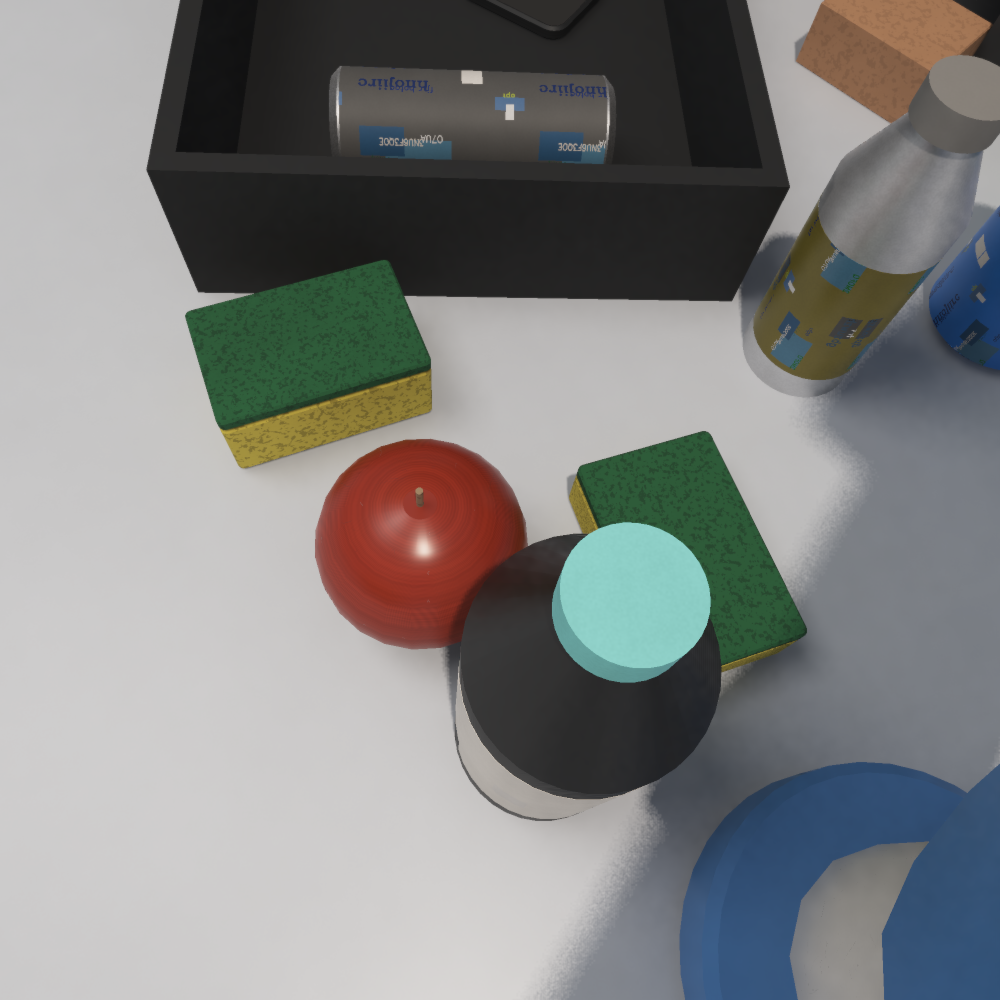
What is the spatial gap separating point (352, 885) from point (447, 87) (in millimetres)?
340

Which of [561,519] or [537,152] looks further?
[537,152]

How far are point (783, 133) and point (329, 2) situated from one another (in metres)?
0.272

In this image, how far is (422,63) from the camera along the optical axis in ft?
1.505

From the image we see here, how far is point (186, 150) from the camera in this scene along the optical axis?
0.339 metres

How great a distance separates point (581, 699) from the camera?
17.7cm

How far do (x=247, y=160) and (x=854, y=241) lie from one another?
0.236 m

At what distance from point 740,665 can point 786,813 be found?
0.213 feet

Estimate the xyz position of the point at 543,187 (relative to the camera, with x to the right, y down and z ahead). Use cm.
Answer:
(1.8, -12.8, 33.5)

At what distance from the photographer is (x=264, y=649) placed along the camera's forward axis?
32.1 centimetres

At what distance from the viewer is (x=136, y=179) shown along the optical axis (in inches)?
16.33

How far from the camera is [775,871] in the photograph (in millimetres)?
267

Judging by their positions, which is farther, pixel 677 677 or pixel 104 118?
pixel 104 118

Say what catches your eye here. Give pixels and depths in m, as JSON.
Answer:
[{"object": "box", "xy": [887, 47], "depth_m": 0.441}, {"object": "can", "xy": [471, 115], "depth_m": 0.377}]

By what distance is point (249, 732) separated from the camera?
1.010ft

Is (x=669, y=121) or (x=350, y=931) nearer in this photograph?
(x=350, y=931)

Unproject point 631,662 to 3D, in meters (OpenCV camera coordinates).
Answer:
(0.025, 0.031, 0.155)

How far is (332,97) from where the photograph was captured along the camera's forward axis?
0.374m
